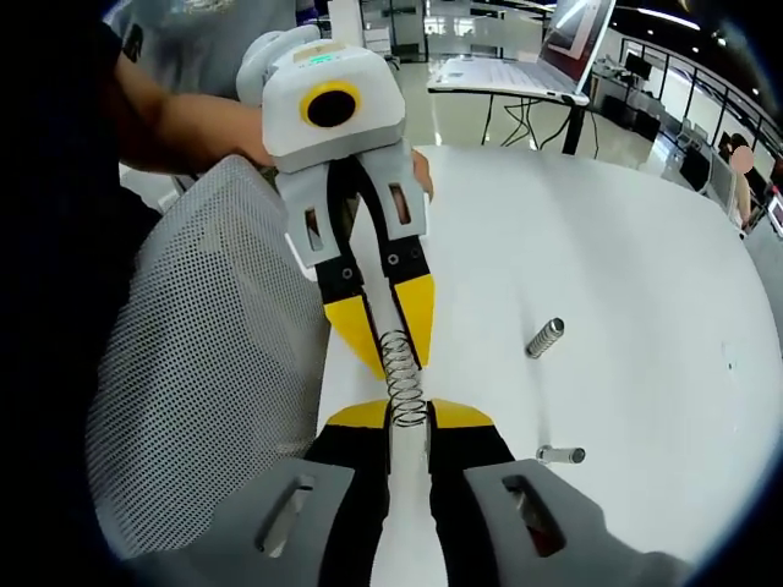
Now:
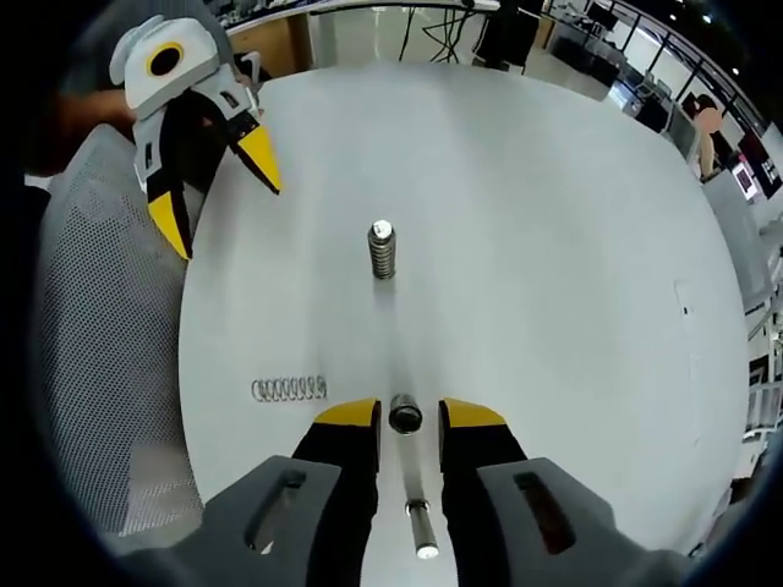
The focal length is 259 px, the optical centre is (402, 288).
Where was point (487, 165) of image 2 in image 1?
[593, 261]
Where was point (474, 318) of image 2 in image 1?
[592, 387]
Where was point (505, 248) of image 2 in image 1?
[610, 333]
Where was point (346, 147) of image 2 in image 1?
[486, 236]
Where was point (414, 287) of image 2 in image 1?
[555, 365]
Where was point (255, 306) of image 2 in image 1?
[423, 375]
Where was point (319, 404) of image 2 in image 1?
hidden
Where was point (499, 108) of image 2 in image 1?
[591, 201]
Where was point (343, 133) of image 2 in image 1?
[479, 222]
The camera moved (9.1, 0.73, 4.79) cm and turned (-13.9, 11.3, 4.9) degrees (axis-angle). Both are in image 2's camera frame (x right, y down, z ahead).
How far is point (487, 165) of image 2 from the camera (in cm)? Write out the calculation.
Match in image 1: (593, 261)
Lens distortion: too large to triangulate
Depth by eye ≈ 23.2 cm
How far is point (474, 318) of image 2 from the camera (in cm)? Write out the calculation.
Match in image 1: (592, 387)
Lens distortion: too large to triangulate
Depth by eye ≈ 17.8 cm
